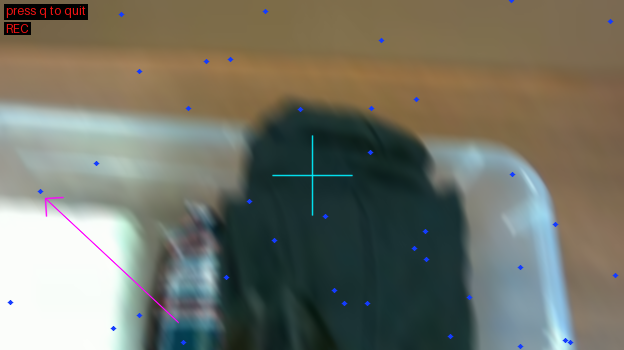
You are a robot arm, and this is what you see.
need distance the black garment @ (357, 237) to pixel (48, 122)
17.2 centimeters
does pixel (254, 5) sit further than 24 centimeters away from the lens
Yes
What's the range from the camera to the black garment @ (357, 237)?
18.0 centimeters
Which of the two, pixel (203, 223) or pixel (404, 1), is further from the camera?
Pixel (404, 1)
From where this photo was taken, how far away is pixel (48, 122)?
21.9 centimeters
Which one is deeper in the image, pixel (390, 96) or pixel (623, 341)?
Pixel (390, 96)
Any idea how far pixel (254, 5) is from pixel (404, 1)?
12.3 centimeters
